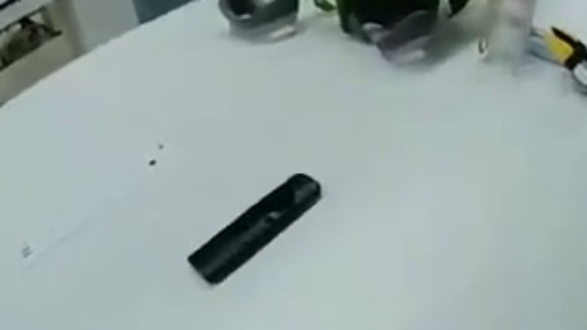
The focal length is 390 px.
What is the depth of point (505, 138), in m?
0.432
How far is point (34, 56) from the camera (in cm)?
207.4
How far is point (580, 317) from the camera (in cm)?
25.8
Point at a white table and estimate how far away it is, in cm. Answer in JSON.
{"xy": [435, 254], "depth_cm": 33.3}
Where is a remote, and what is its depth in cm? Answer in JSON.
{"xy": [252, 226], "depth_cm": 37.3}
